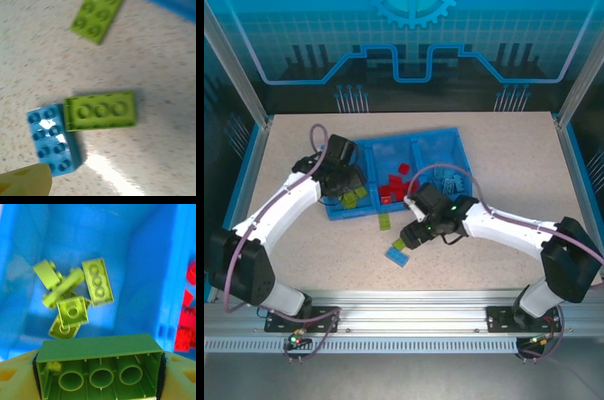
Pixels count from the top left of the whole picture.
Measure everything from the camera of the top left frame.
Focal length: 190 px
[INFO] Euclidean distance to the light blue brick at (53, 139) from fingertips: 97 millimetres.
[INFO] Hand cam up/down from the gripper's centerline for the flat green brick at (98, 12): Up.
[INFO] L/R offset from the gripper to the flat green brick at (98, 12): 24 millimetres to the left.
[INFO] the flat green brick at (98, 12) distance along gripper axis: 117 millimetres.
